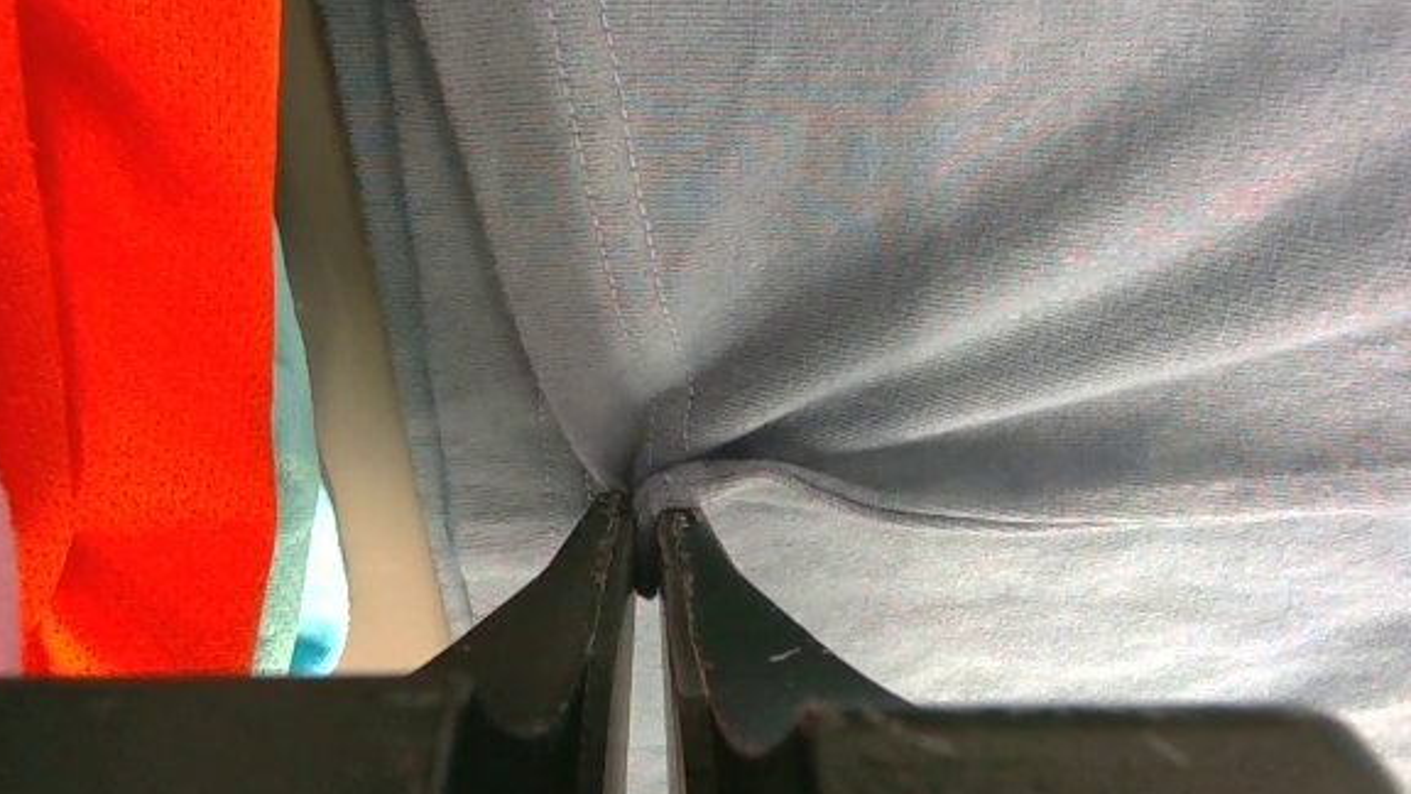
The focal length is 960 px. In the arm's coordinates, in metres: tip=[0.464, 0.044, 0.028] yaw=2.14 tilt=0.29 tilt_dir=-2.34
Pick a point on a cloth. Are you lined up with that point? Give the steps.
Cloth: pixel (946, 170)
Going straight down, the gripper lands at: (647, 504)
Offset right in the image ≈ 0.037 m
Offset up in the image ≈ 0.057 m
Image right, in the arm's axes = (cos(yaw), sin(yaw)) = (cos(2.14), sin(2.14)) = (-0.539, 0.842)
Image up, in the arm's axes = (-sin(yaw), cos(yaw)) = (-0.842, -0.539)
Move = offset right * image right + offset up * image up = 0.037 * (-0.539, 0.842) + 0.057 * (-0.842, -0.539) = (-0.068, 0.000) m
Goal = tip + move = (0.464, 0.044) + (-0.068, 0.000) = (0.396, 0.044) m
Distance to move = sqrt((-0.068)^2 + 0.000^2) = 0.068 m
Lined up (within 0.02 m)? 0.068 >= 0.02, so no
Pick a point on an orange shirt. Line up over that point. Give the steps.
Orange shirt: pixel (113, 170)
Going straight down, the gripper lands at: (647, 504)
Offset right in the image ≈ -0.045 m
Offset up in the image ≈ 0.068 m
Image right, in the arm's axes = (cos(yaw), sin(yaw)) = (cos(2.14), sin(2.14)) = (-0.539, 0.842)
Image up, in the arm's axes = (-sin(yaw), cos(yaw)) = (-0.842, -0.539)
Move = offset right * image right + offset up * image up = -0.045 * (-0.539, 0.842) + 0.068 * (-0.842, -0.539) = (-0.033, -0.075) m
Goal = tip + move = (0.464, 0.044) + (-0.033, -0.075) = (0.431, -0.031) m
Distance to move = sqrt((-0.033)^2 + (-0.075)^2) = 0.082 m
Lined up to begin with (within 0.02 m)? 0.082 >= 0.02, so no
